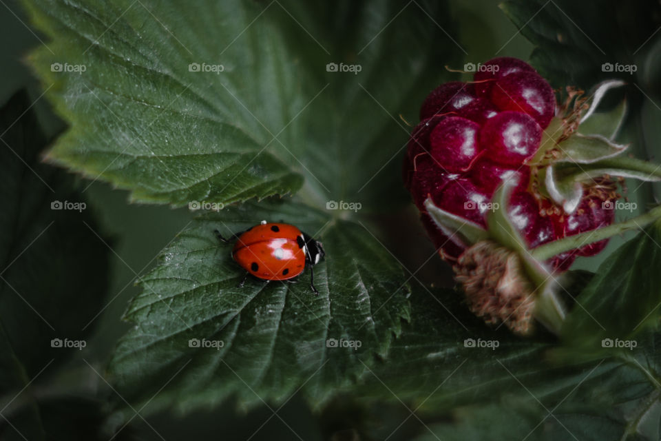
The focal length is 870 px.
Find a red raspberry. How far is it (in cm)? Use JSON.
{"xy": [493, 156], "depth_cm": 6.9}
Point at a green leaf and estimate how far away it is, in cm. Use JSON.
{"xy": [489, 364], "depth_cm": 7.2}
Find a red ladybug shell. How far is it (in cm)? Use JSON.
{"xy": [271, 251], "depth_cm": 7.3}
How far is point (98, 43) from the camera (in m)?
0.073
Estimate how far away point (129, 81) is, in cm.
7.4
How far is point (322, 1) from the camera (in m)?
0.086
